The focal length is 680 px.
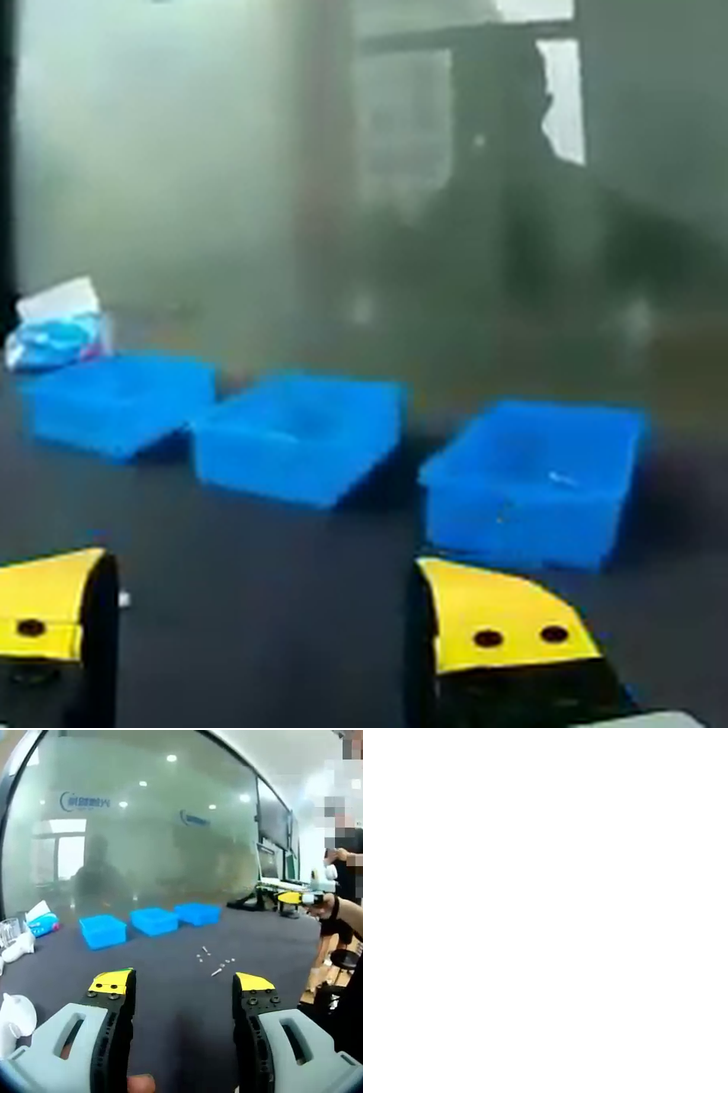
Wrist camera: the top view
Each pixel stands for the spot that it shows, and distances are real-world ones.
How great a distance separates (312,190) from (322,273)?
9.3 centimetres

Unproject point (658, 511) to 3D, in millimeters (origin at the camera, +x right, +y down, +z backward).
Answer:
(205, 108, -436)

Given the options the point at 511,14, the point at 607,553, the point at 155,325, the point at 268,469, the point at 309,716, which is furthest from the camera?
the point at 155,325

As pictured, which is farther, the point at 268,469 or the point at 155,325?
the point at 155,325

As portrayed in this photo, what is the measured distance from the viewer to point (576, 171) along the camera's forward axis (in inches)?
24.25

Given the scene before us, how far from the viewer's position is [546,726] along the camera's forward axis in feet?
0.23

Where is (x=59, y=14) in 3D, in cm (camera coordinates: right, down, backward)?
(-44.3, -50.7, -83.1)

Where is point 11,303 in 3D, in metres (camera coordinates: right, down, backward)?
(-0.560, -0.084, -0.981)

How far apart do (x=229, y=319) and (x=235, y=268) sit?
64mm

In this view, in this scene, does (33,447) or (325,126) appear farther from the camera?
(325,126)

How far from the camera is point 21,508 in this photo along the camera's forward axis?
0.42 meters

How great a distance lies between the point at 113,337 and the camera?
2.952 feet

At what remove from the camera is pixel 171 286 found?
84.2 cm

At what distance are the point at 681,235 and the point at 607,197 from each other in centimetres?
8.2

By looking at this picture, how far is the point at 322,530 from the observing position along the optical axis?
0.43m

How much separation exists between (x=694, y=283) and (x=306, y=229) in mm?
419

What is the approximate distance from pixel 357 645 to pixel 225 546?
12.8 cm

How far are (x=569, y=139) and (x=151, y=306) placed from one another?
0.56 metres

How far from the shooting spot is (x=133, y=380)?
673mm

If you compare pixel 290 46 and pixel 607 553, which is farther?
pixel 290 46

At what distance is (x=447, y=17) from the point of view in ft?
2.06

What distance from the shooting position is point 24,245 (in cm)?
94.8

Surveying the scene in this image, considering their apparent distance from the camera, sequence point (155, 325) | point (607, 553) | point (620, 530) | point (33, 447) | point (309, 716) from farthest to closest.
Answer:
point (155, 325) → point (33, 447) → point (620, 530) → point (607, 553) → point (309, 716)
